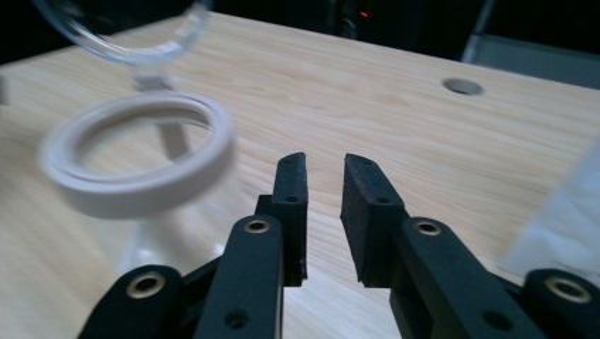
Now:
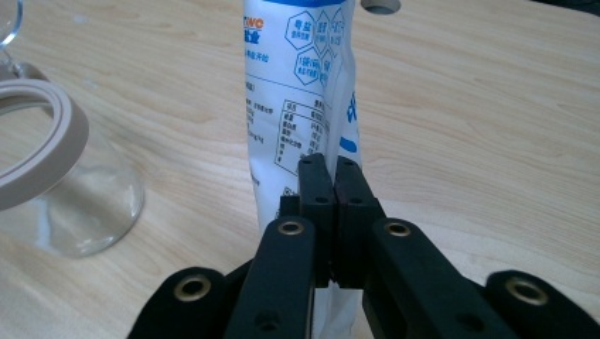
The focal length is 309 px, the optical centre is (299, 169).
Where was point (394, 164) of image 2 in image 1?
[536, 233]
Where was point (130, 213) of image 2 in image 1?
hidden
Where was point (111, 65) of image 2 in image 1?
hidden
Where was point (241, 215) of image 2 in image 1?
hidden
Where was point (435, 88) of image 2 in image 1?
[550, 160]
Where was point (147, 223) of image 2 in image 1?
hidden
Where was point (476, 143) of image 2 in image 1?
out of view
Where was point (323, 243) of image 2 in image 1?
on the gripper
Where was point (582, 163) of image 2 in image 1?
out of view
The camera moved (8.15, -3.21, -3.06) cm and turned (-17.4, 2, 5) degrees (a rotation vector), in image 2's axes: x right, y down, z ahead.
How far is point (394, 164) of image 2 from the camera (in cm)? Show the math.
Same point in image 1: (536, 233)
Lens distortion: small
Without the rotation = (536, 233) rotated by (17.4, -2, -5) degrees = (518, 118)
Parallax in x = 518 - 394 = 124 px
Pixels from centre = 518 - 299 = 219 px
Depth = (focal length * move right - pixels from centre * move ahead) / parallax = (309 * 8.15 - 219 * (-3.06)) / 124 = (2518.35 - (-670.14)) / 124 = 3188.49 / 124 = 25.7 cm
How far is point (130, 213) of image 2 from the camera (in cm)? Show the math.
Same point in image 1: hidden, so can't triangulate
Depth ~ 22.0 cm
